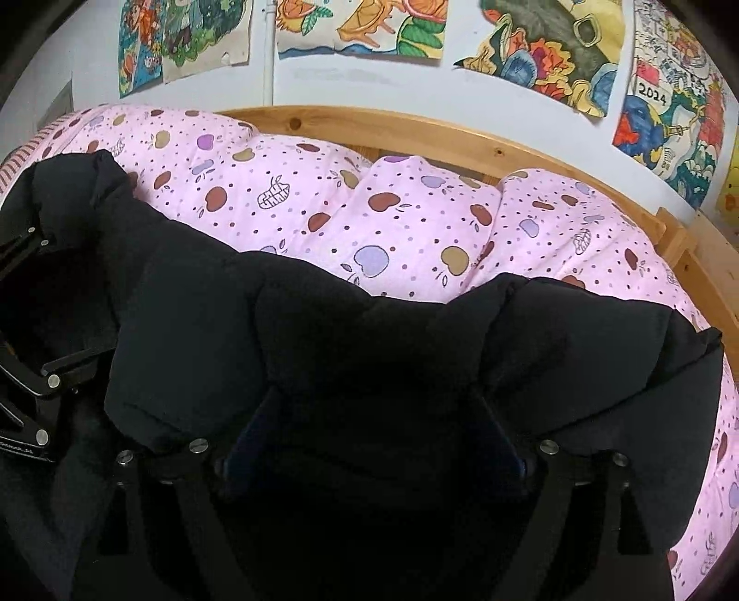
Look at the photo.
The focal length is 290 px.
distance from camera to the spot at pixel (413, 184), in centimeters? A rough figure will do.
16 cm.
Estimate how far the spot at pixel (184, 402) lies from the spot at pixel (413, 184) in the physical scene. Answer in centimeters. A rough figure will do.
16 cm.
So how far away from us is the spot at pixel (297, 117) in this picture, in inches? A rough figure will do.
13 in.
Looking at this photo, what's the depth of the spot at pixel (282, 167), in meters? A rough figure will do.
0.17 m.
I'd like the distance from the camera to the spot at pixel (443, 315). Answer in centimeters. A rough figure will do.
11 cm.
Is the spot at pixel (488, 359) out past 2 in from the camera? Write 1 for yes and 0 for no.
1
